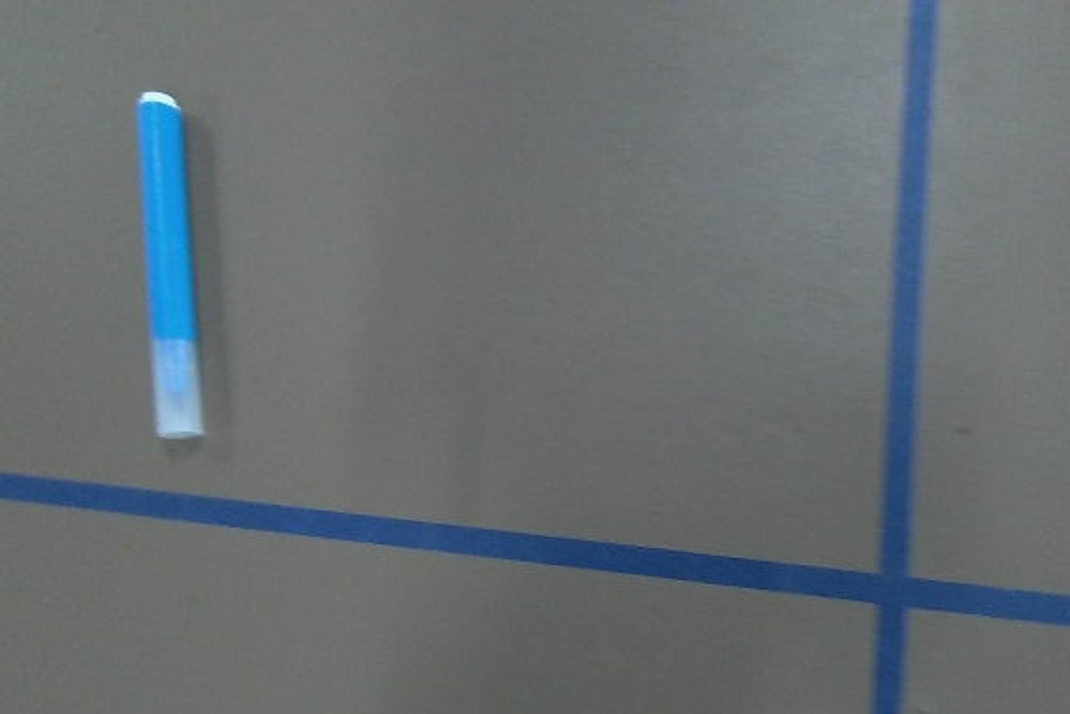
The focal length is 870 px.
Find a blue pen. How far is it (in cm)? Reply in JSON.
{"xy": [161, 121], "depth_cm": 34.3}
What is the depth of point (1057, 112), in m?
0.325
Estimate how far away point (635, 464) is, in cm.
32.2
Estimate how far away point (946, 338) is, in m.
0.318
